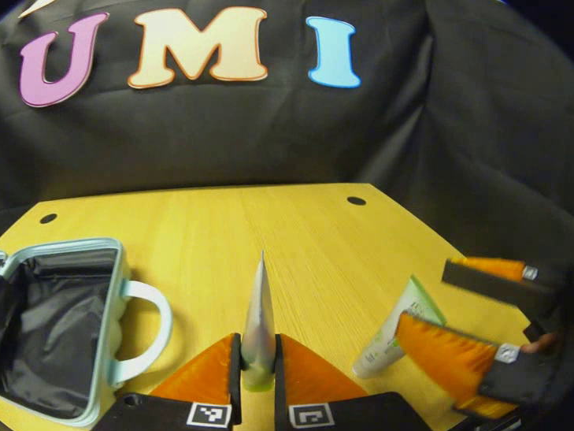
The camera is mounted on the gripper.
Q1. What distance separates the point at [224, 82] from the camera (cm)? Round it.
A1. 53 cm.

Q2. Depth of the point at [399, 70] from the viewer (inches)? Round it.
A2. 25 in.

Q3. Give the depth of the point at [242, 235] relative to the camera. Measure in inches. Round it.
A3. 19 in.

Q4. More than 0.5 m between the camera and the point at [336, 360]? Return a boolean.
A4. False

